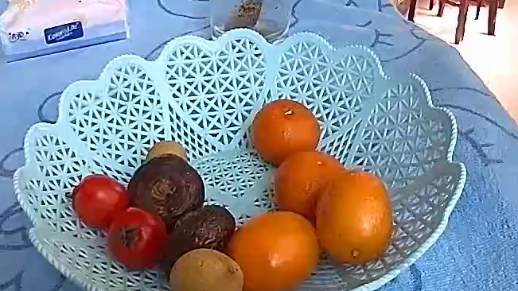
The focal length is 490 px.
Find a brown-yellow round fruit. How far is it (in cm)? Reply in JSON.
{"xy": [204, 278], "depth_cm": 17.8}
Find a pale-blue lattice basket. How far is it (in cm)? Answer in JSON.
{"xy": [200, 95], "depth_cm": 30.8}
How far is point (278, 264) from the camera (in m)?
0.198
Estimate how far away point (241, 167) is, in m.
0.286
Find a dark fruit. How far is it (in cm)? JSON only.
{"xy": [204, 228], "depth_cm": 20.3}
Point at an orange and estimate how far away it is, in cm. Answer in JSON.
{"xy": [355, 210], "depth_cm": 20.2}
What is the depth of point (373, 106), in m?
0.287
